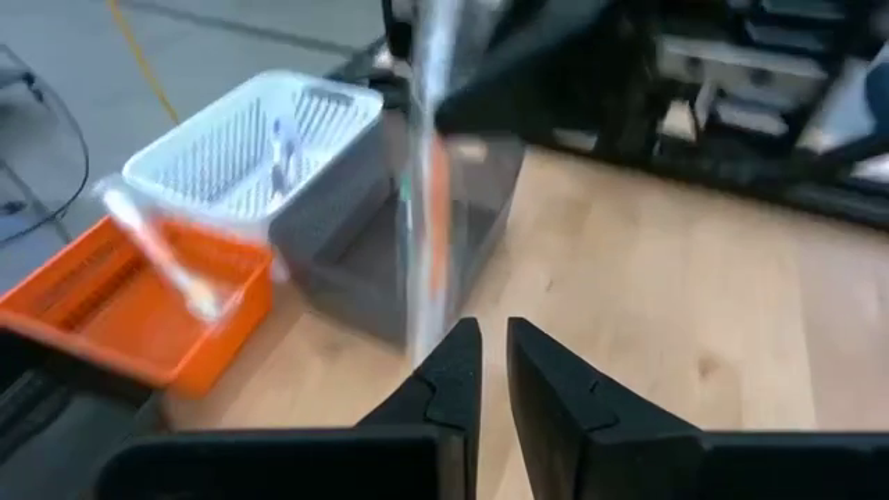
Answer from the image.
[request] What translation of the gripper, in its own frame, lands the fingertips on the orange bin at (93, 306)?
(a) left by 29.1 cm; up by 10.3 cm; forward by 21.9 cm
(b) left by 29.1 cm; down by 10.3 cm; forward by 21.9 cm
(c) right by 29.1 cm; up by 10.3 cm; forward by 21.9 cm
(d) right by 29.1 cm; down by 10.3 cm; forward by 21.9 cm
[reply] (b)
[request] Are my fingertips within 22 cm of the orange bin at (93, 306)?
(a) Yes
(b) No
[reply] (b)
